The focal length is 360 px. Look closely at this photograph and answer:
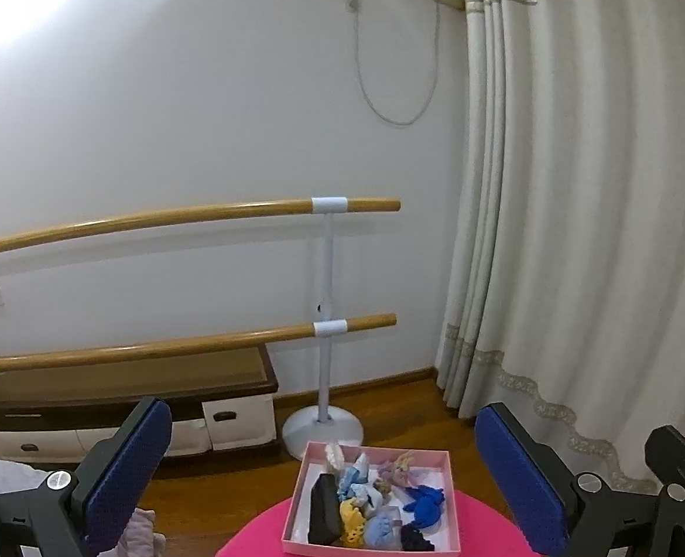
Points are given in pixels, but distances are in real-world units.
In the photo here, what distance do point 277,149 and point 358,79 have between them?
1.472ft

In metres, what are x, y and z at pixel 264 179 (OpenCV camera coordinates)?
(-0.302, -0.388, 1.377)

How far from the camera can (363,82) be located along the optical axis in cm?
136.3

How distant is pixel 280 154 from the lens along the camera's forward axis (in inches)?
53.73

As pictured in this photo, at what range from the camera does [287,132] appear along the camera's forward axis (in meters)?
1.34

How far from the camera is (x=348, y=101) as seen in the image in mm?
1372

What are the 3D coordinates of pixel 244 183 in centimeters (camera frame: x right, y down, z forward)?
(-37.7, -37.0, 135.8)

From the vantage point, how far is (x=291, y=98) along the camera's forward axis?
1.30 m

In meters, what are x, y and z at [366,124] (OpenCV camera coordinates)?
(0.107, -0.635, 1.424)

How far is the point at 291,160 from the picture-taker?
1.38 meters

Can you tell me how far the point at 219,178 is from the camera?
132.2 centimetres

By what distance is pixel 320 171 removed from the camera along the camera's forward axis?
1.43 metres

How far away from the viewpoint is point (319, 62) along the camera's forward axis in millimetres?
1287
